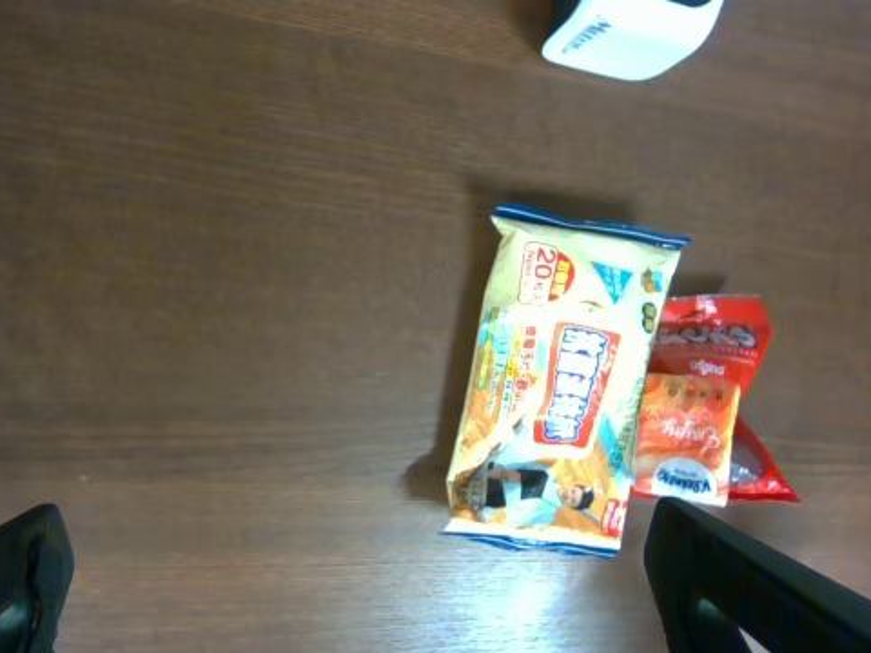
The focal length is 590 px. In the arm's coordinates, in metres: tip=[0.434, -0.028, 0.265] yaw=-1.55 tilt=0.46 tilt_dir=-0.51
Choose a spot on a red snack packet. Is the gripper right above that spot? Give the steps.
Red snack packet: pixel (714, 336)
Going straight down, the gripper lands at: (252, 352)
Error right in the picture ≈ 0.316 m
Error up in the picture ≈ 0.010 m
Picture right, in the arm's axes = (cos(yaw), sin(yaw)) = (cos(-1.55), sin(-1.55)) = (0.021, -1.000)
Picture up, in the arm's axes = (-sin(yaw), cos(yaw)) = (1.000, 0.021)
Move = error right * picture right + error up * picture up = 0.316 * (0.021, -1.000) + 0.010 * (1.000, 0.021) = (0.017, -0.316) m
New position = tip + move = (0.434, -0.028) + (0.017, -0.316) = (0.451, -0.344) m
Length of the move = sqrt(0.017^2 + (-0.316)^2) = 0.316 m
Lined up (within 0.02 m)? 0.316 >= 0.02, so no
